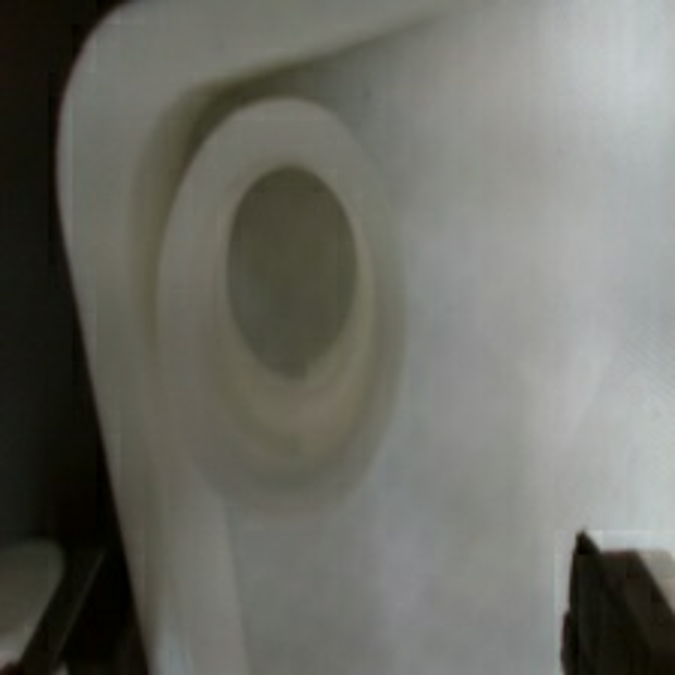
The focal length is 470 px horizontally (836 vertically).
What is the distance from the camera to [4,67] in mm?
89

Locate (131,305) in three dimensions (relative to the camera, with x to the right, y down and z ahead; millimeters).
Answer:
(-33, -2, 75)

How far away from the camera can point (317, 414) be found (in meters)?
0.08

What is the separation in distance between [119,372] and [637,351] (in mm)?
101

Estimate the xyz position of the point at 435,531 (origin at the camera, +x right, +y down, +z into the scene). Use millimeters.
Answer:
(17, 20, 87)

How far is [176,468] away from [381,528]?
35 mm

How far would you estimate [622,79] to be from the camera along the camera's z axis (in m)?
0.09

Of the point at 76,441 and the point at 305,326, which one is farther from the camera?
the point at 76,441

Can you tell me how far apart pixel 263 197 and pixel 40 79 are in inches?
1.93

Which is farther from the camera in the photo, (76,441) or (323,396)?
(76,441)

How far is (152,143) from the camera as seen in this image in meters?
0.07

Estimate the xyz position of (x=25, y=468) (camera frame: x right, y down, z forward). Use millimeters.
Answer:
(-67, 16, 101)

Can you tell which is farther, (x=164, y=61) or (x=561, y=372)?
(x=561, y=372)

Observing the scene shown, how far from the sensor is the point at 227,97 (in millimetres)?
73

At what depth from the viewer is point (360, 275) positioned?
0.08 m

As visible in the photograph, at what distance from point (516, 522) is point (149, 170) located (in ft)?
0.28

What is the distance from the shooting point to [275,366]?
79 millimetres

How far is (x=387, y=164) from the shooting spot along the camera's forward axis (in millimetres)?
74

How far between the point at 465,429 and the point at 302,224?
34 mm

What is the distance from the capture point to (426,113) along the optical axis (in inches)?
3.04
